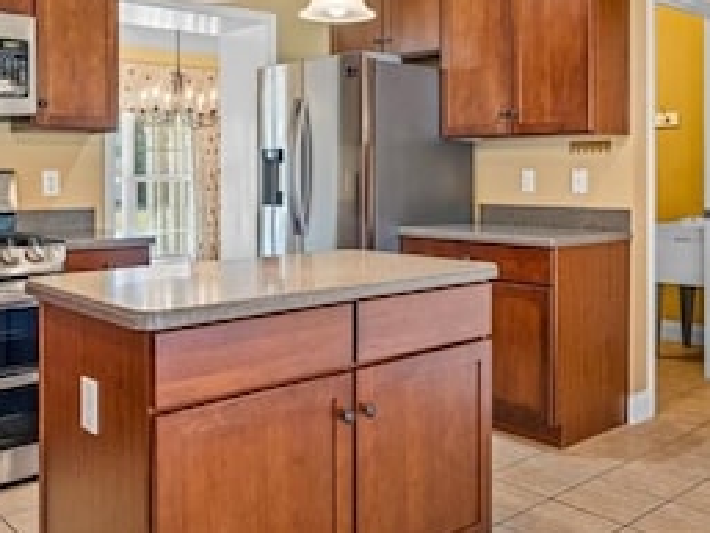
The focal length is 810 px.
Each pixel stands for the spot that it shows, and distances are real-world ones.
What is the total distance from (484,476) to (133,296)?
1.25 meters

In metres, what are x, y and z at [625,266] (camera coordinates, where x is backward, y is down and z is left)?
(-3.89, -0.01, -1.31)

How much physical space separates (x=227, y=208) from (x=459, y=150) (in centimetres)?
149

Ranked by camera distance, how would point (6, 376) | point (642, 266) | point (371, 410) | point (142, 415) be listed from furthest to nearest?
point (642, 266)
point (6, 376)
point (371, 410)
point (142, 415)

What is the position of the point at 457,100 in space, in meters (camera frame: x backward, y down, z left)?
(-4.25, -0.90, -0.55)

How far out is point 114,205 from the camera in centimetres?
414

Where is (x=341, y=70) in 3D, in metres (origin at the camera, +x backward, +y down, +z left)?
(-4.14, -1.03, 0.07)

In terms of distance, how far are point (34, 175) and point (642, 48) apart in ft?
9.79

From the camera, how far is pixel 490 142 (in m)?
4.47

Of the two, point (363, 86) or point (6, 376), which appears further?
point (363, 86)

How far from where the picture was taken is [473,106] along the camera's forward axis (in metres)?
4.16

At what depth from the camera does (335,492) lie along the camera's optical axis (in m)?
2.12

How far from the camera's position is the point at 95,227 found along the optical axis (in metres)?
4.06

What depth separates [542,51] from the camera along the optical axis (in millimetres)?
3815

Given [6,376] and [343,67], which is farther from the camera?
[343,67]

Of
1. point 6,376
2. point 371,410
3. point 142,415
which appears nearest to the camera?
point 142,415

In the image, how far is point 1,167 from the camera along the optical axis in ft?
12.2

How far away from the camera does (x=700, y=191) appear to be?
18.0ft

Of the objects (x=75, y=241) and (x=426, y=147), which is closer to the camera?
(x=75, y=241)

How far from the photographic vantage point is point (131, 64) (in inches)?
293

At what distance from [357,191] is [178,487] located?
2.53 metres

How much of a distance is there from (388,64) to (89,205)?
1.67 m

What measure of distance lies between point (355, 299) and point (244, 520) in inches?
22.7
